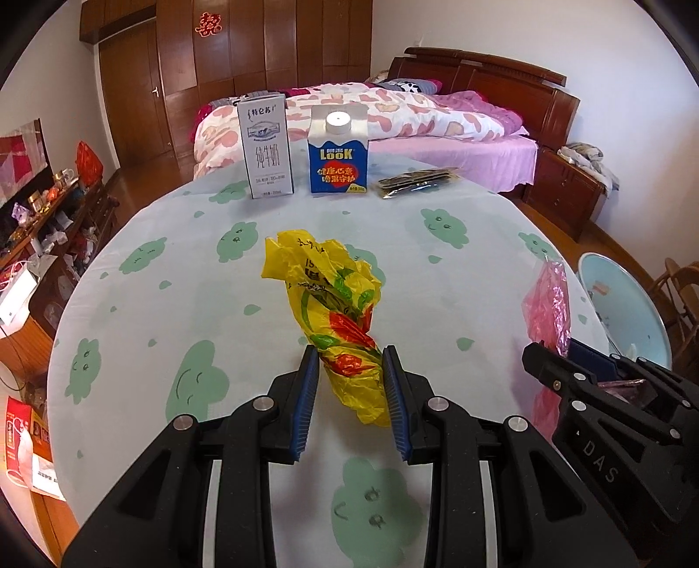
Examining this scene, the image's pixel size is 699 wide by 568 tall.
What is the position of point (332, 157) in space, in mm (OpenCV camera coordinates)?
(-21, -157, 300)

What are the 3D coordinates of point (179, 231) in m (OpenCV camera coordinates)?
(-0.203, -0.066, 0.271)

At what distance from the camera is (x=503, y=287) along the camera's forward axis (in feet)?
0.69

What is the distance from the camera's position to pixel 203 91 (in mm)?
2110

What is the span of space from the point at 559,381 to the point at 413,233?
202 mm

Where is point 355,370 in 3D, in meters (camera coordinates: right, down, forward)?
(0.002, 0.036, 0.113)

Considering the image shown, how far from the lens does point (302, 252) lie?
116 millimetres

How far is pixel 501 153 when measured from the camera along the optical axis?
1197 mm

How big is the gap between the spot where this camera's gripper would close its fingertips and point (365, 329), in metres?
0.02

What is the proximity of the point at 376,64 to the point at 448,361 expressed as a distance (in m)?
4.00

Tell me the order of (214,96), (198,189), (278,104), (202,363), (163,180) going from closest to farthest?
1. (202,363)
2. (278,104)
3. (198,189)
4. (163,180)
5. (214,96)

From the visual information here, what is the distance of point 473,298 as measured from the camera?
0.21 m

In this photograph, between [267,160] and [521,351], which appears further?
[267,160]

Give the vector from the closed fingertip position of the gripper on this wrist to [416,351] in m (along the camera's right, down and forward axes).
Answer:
(0.045, 0.008, 0.045)

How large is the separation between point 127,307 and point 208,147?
2.834ft

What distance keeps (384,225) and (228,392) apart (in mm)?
214

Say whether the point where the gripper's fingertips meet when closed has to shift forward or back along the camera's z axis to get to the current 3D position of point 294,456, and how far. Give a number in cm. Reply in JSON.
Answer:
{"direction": "back", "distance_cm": 6.8}

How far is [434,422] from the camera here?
7.0 cm

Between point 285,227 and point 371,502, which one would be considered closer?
point 371,502

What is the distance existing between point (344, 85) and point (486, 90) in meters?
1.16

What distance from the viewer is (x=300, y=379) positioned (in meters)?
0.09

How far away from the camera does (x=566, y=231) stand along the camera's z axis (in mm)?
1398

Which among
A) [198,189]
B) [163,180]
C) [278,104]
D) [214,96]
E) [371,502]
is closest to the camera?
[371,502]

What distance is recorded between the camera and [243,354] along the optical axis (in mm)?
173

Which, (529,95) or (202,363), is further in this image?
(529,95)

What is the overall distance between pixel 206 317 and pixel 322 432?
127 millimetres

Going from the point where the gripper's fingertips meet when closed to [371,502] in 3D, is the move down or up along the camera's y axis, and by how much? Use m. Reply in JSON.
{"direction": "down", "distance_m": 0.075}
